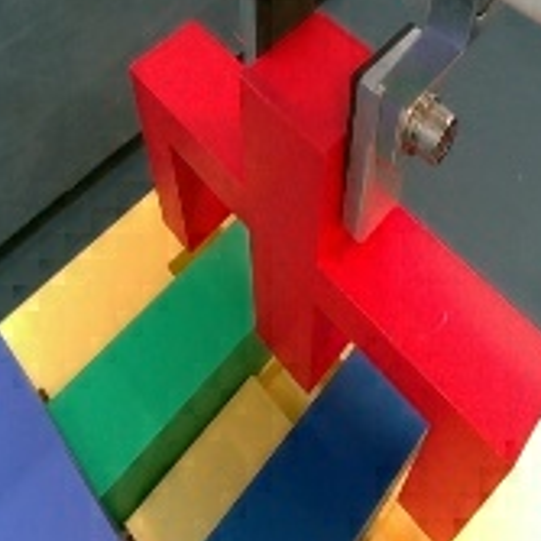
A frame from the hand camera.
proximity winner the spot at (x=286, y=98) vs the spot at (x=195, y=276): the spot at (x=286, y=98)
proximity winner the spot at (x=400, y=137) vs the spot at (x=186, y=127): the spot at (x=400, y=137)
proximity winner the spot at (x=471, y=345) vs the spot at (x=302, y=461): the spot at (x=471, y=345)
straight-line distance the spot at (x=400, y=137) to the spot at (x=471, y=345): 4.7 cm
depth of the spot at (x=179, y=328): 21.1 cm
the spot at (x=179, y=328) to the spot at (x=286, y=98) dist: 10.8 cm
